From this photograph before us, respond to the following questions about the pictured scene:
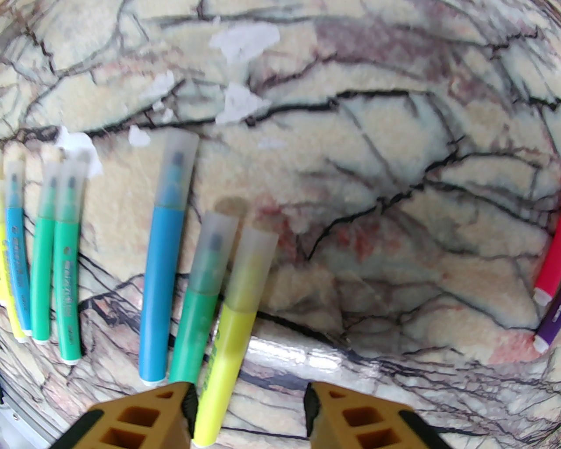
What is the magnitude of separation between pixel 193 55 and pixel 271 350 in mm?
154

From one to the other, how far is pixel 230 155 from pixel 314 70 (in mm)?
57

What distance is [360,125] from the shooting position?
0.12m

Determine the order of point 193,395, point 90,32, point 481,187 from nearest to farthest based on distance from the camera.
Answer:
point 193,395 < point 481,187 < point 90,32

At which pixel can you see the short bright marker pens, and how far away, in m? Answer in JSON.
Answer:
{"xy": [160, 284], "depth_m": 0.131}

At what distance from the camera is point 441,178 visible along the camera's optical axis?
0.365 ft

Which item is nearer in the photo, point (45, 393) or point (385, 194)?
point (385, 194)

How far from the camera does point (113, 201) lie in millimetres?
147

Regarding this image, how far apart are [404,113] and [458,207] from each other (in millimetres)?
50

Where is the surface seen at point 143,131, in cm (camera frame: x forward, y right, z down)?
(14.0, -5.7, -5.0)

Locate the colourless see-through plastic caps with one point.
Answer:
[179,169]

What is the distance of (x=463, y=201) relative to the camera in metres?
0.11

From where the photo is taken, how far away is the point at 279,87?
0.12m

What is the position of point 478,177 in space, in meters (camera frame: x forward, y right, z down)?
(0.106, 0.108, -0.024)

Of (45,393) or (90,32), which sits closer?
(90,32)

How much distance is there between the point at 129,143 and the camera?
143 mm

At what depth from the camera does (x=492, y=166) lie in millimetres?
104

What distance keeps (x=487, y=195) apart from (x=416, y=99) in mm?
58

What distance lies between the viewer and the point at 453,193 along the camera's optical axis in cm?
11.0
